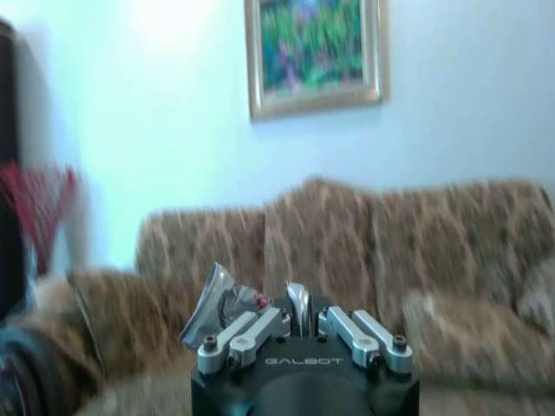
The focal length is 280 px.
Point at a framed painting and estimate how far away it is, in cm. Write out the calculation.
Location: (313, 49)
Endpoints: (248, 59), (379, 57)
Apparent span = sqrt((379 - 248)^2 + (59 - 57)^2) = 131 px
Real span: about 79.3 cm
Depth = focal length * real span / apparent span = 280 * 79.3 / 131 = 169.5 cm
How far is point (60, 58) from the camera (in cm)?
208.4
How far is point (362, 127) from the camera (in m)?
1.67
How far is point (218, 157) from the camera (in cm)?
183.9
